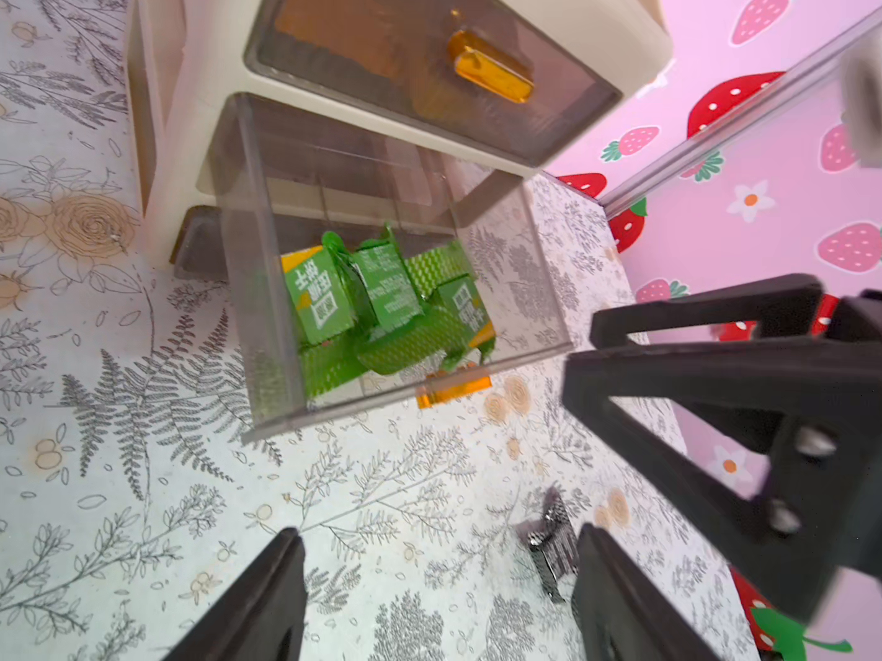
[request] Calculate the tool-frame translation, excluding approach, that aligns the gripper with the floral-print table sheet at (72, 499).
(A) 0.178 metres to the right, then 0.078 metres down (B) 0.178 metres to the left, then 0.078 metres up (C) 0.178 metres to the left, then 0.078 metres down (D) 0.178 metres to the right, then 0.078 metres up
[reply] (C)
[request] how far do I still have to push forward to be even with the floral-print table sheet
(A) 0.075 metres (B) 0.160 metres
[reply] (A)
